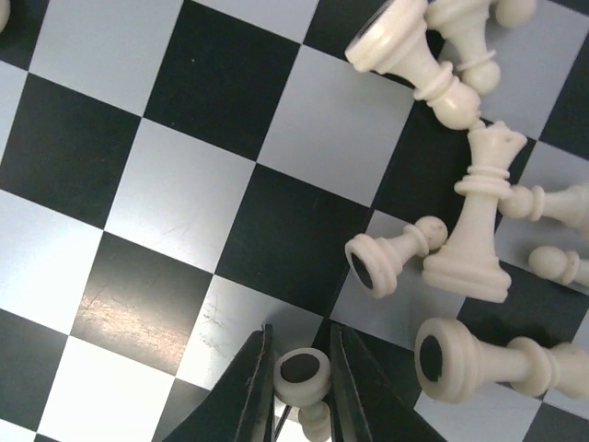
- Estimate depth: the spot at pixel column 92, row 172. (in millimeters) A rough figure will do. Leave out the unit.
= 93
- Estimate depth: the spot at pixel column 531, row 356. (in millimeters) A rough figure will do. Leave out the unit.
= 85
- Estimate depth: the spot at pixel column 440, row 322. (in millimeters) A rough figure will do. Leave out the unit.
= 86
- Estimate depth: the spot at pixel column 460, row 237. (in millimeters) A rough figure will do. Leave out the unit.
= 82
